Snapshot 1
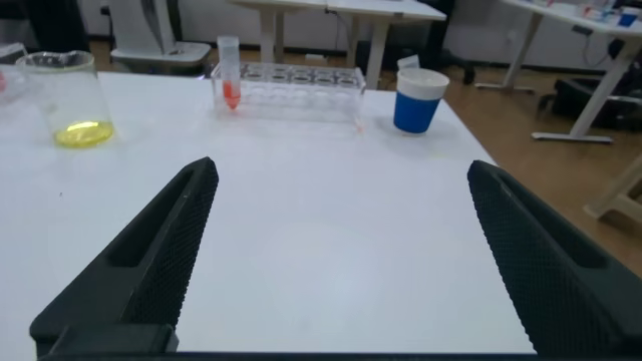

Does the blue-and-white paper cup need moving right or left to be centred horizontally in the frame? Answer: Left.
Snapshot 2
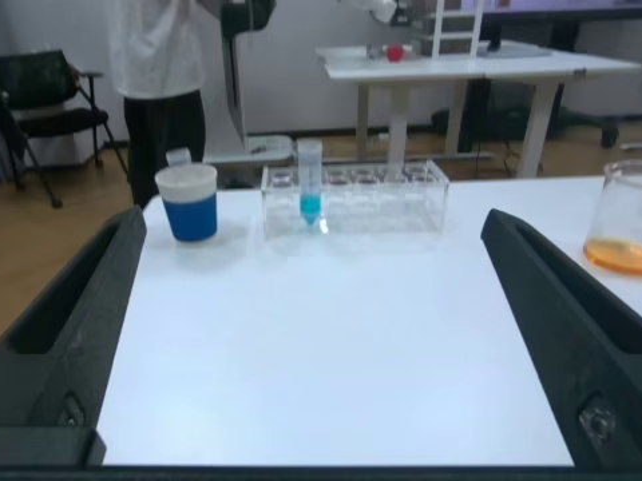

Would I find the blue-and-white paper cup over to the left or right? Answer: Left.
